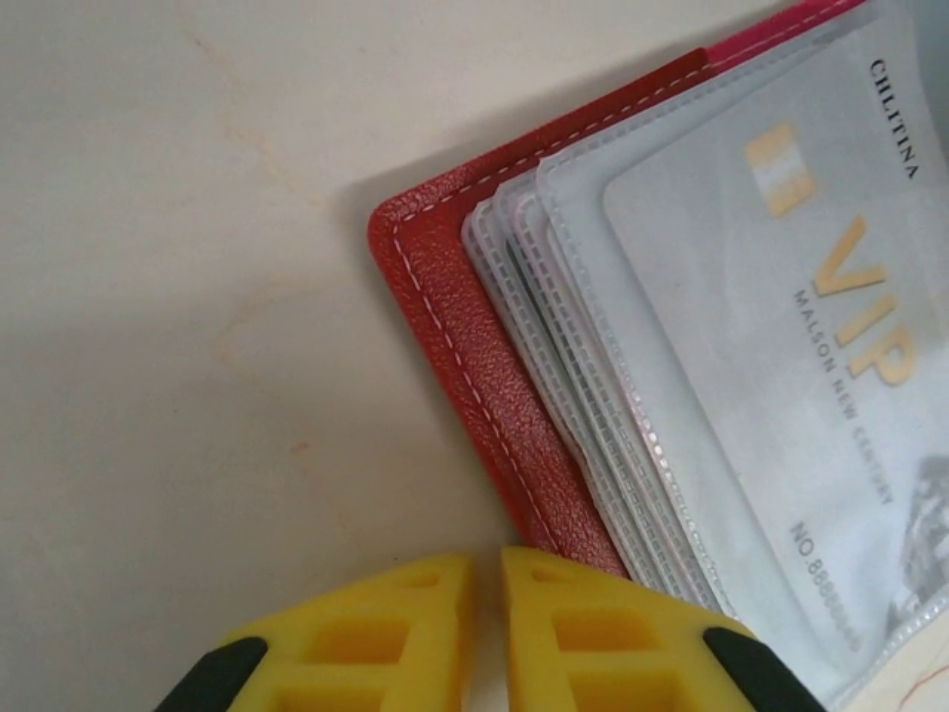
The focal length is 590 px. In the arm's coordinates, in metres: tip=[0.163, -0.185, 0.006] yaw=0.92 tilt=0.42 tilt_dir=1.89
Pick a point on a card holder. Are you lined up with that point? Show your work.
Card holder: pixel (452, 341)
Going straight down, the gripper lands at: (484, 572)
Error right in the image ≈ -0.007 m
Error up in the image ≈ 0.037 m
Image right, in the arm's axes = (cos(yaw), sin(yaw)) = (cos(0.92), sin(0.92)) = (0.606, 0.796)
Image up, in the arm's axes = (-sin(yaw), cos(yaw)) = (-0.796, 0.606)
Move = error right * image right + error up * image up = -0.007 * (0.606, 0.796) + 0.037 * (-0.796, 0.606) = (-0.034, 0.017) m
Target = tip + move = (0.163, -0.185) + (-0.034, 0.017) = (0.129, -0.168) m
Length of the move = sqrt((-0.034)^2 + 0.017^2) = 0.038 m
Lined up (within 0.02 m)? 0.038 >= 0.02, so no
